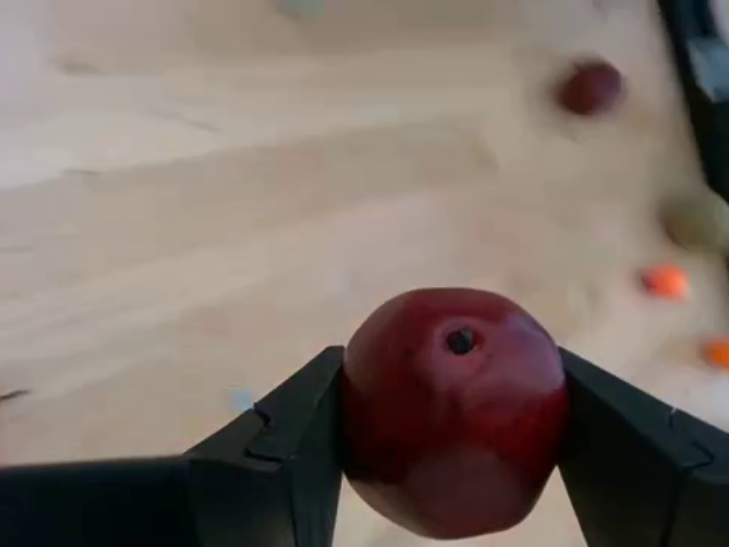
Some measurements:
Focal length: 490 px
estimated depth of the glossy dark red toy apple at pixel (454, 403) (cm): 7.9
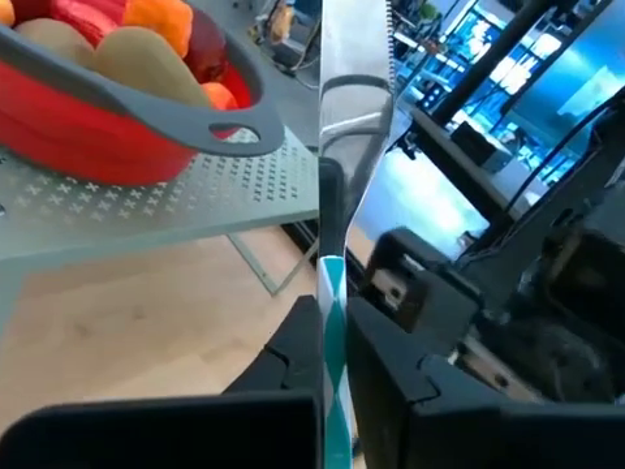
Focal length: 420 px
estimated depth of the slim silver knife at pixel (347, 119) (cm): 8.3
